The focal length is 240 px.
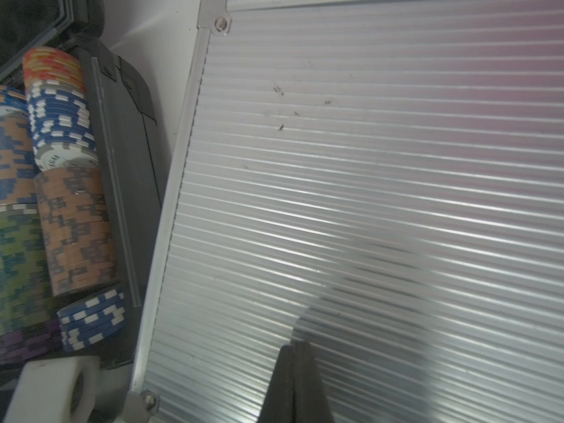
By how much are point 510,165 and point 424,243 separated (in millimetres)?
34

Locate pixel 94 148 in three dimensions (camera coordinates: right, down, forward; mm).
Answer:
(-116, -36, 141)

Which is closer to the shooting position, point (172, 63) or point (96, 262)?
point (96, 262)

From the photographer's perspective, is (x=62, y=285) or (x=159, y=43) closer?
(x=62, y=285)

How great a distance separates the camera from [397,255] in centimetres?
8.5

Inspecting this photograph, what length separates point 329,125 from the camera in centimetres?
9.4

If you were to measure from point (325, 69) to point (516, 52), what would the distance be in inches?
2.35

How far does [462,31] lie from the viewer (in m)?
0.08

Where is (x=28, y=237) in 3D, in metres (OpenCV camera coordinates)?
(-0.158, 0.015, 0.140)

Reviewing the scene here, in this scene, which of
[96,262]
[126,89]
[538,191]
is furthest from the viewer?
[126,89]

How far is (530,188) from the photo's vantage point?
0.252 ft

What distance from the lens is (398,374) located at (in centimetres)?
8.4

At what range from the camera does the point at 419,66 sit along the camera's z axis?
8.7cm

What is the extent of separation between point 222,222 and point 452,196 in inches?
3.38

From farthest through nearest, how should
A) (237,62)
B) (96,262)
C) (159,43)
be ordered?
(159,43) → (96,262) → (237,62)

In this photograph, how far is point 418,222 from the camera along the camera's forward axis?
0.08 m

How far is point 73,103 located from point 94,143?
25mm

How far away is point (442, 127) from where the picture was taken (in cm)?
8.4

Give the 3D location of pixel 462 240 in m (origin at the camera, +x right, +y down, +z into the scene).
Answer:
(0.059, 0.009, 0.081)

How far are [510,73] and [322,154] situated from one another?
62 millimetres

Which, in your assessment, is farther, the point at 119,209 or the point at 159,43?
the point at 159,43

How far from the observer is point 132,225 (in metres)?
0.14

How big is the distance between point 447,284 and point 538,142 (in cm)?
4.9
